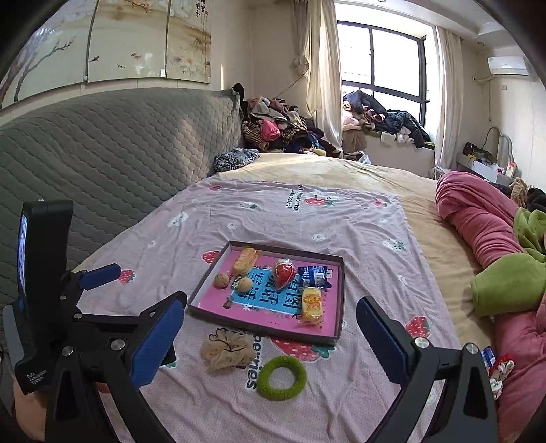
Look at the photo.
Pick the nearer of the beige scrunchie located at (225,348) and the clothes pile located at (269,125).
the beige scrunchie

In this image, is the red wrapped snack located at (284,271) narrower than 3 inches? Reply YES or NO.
YES

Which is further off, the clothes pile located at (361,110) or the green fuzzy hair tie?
the clothes pile

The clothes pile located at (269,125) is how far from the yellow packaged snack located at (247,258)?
62 inches

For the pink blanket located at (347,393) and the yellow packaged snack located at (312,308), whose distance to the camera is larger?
the yellow packaged snack

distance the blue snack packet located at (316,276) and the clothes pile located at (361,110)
108 inches

